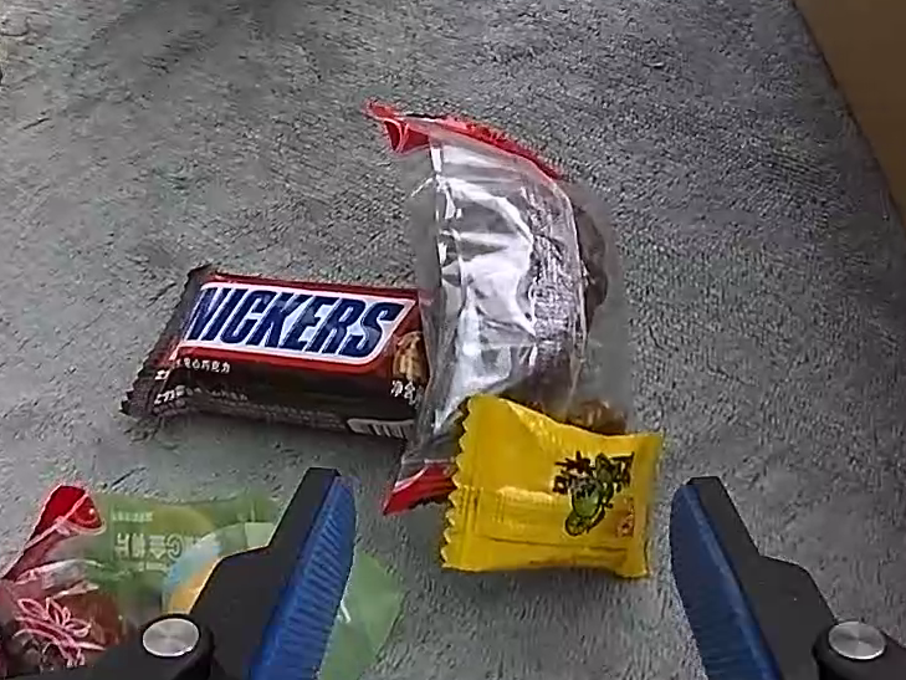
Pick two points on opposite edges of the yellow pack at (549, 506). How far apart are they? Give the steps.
Real span: about 2.5 cm
Endpoints: (544, 568), (557, 420)
Apparent span = sqrt((557 - 544)^2 + (568 - 420)^2) = 149 px
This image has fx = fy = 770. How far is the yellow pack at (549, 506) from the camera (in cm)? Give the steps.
Depth = focal length * real span / apparent span = 770 * 2.5 / 149 = 12.9 cm
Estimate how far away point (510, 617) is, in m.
0.14
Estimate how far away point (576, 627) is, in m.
0.14
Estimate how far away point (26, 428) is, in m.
0.17
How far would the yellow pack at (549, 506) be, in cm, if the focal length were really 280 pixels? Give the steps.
Depth = focal length * real span / apparent span = 280 * 2.5 / 149 = 4.7 cm
